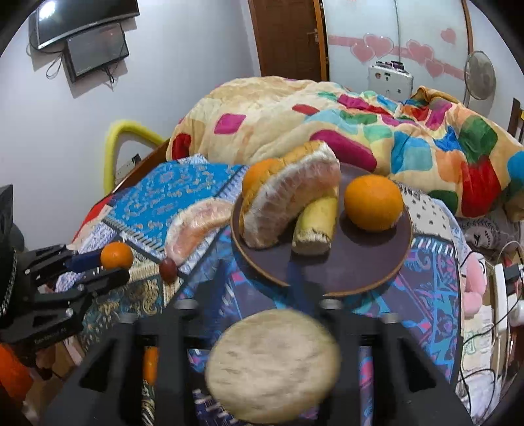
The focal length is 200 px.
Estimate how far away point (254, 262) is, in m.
0.167
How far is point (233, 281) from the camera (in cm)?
18.0
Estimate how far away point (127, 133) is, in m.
1.033
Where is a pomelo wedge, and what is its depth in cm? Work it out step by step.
Position in the image: (288, 200)
Opposite edges: (240, 234), (332, 150)
Span in the image = √((332 - 240)² + (234 - 150)²) = 125 px
Real span ≈ 11.1 cm
Depth = focal length · real span / span in the image = 200 · 11.1 / 125 = 17.8 cm
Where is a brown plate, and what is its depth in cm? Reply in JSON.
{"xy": [360, 262], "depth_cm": 16.3}
